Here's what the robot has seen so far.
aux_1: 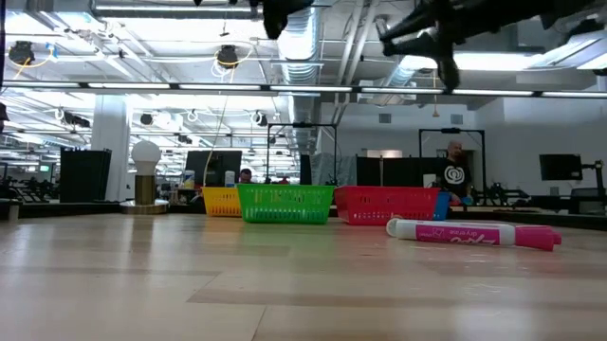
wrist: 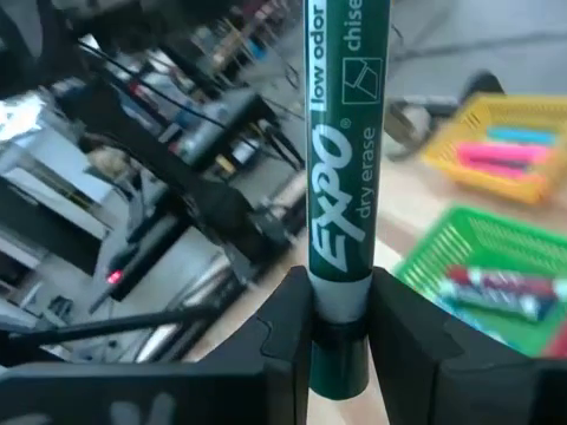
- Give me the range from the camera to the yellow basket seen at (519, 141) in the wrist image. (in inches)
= 16.7
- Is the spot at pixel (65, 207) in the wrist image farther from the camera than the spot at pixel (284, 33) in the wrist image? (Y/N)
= N
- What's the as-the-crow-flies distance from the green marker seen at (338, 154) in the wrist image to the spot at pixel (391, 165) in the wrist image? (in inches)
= 22.1
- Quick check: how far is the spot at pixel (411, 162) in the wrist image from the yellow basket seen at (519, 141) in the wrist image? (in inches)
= 6.7
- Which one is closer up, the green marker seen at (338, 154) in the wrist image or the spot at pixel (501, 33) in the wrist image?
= green marker seen at (338, 154) in the wrist image
